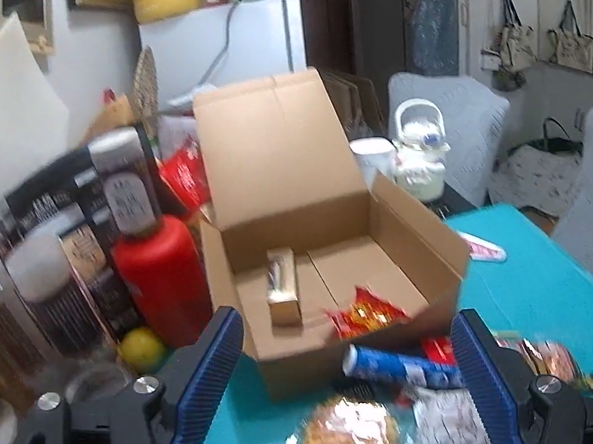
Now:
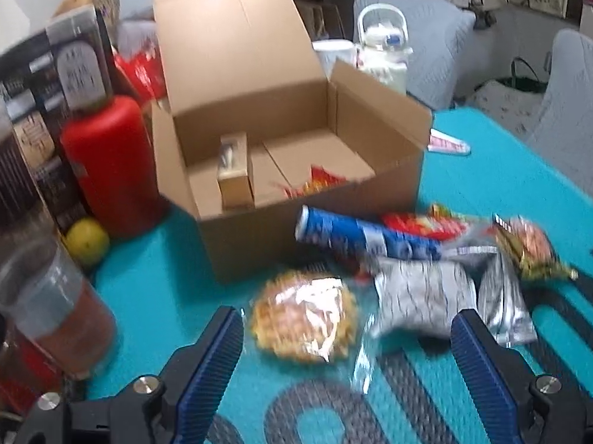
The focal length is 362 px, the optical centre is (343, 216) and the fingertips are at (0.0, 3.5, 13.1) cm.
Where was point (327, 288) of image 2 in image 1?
[372, 418]
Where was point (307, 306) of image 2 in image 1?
[355, 434]
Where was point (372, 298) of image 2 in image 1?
[410, 419]
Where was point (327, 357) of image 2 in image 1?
out of view
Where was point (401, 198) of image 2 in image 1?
[439, 324]
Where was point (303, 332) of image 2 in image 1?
out of view
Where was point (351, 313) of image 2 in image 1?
[392, 437]
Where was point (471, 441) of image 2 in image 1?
out of view
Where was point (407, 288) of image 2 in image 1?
[442, 419]
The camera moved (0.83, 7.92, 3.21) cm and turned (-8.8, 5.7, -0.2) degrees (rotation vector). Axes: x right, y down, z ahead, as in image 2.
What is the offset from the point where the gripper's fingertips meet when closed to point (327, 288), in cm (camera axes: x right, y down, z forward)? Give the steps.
In image 1: (372, 418)
Lens distortion: too large to triangulate
Depth ~ 29.9 cm
Right of the camera = (x - centre x) * depth / focal length = (327 - 343) * 29.9 / 362 = -1.3 cm
Down from the camera = (y - centre y) * depth / focal length = (288 - 216) * 29.9 / 362 = 5.9 cm
Offset = (right, down, depth) - fingertips = (-1.3, 5.9, 29.9) - (0.0, 3.5, 13.1) = (-1.3, 2.4, 16.8) cm
Would the fingertips close on that exact spot? no
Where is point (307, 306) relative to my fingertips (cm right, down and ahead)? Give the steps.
In image 1: (355, 434)
Lens distortion: too large to triangulate
Depth ~ 28.7 cm
Right of the camera ~ -2.9 cm
Down from the camera ~ 7.3 cm
Offset = (right, down, depth) - fingertips = (-2.9, 7.3, 28.7) - (0.0, 3.5, 13.1) = (-2.9, 3.8, 15.6) cm
Would the fingertips close on that exact spot? no
